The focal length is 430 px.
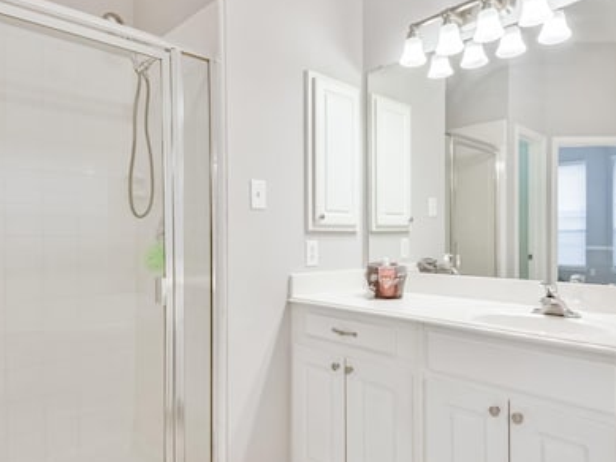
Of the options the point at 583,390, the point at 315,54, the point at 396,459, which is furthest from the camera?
the point at 315,54

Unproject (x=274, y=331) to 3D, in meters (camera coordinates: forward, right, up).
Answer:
(1.84, -0.14, -0.43)

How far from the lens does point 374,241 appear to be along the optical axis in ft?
7.23

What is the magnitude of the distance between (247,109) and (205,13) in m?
0.43

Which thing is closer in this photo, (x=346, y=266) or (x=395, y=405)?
(x=395, y=405)

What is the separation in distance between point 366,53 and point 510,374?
68.5 inches

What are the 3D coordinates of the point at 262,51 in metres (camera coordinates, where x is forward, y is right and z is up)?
(1.81, -0.19, 0.75)

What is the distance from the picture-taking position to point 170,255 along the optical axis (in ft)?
5.53

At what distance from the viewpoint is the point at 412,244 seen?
6.89ft

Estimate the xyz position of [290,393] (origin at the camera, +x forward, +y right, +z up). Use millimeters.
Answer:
(1885, -77, -719)

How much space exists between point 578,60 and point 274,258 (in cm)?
138

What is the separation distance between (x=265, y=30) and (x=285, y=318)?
124cm

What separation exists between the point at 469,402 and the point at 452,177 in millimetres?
1024

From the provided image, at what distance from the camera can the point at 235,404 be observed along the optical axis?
1.71 m

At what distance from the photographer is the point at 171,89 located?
171cm

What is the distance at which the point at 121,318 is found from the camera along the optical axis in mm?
2002

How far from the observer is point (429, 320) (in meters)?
1.37

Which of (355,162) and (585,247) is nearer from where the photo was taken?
(585,247)

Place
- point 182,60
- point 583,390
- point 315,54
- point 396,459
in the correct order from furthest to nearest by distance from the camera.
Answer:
point 315,54, point 182,60, point 396,459, point 583,390

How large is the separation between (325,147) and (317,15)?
63 cm

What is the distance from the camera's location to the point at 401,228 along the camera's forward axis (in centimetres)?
213

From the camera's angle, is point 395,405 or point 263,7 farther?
point 263,7

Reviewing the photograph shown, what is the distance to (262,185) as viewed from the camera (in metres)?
1.80
